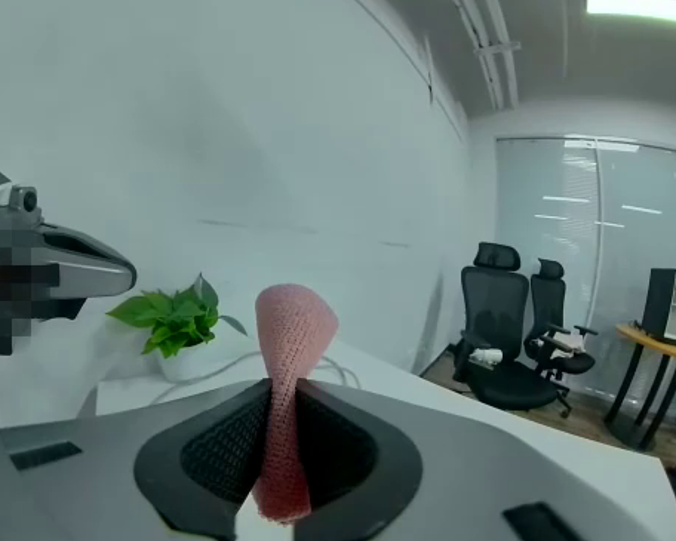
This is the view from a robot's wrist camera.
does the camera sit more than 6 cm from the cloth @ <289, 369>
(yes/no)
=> Yes
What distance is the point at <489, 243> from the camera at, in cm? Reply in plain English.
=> I'd say 145.6 cm.
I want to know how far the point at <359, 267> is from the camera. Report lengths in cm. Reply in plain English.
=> That's 83.7 cm.
